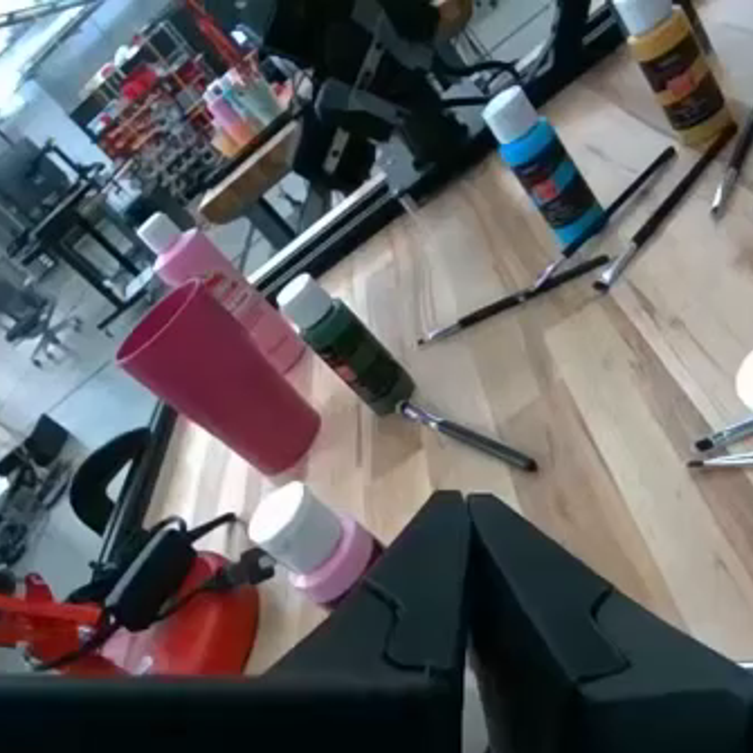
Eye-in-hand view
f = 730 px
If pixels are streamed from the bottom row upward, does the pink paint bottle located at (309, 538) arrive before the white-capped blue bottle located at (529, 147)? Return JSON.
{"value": "yes"}
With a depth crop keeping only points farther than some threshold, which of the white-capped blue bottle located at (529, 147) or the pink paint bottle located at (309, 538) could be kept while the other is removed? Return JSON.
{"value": "the white-capped blue bottle"}
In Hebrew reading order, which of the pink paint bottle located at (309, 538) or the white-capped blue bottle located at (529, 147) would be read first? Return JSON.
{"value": "the white-capped blue bottle"}
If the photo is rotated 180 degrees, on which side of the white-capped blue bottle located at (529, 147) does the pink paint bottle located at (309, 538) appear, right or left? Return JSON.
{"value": "right"}
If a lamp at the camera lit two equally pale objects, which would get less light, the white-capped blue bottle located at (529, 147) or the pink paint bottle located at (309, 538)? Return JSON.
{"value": "the white-capped blue bottle"}
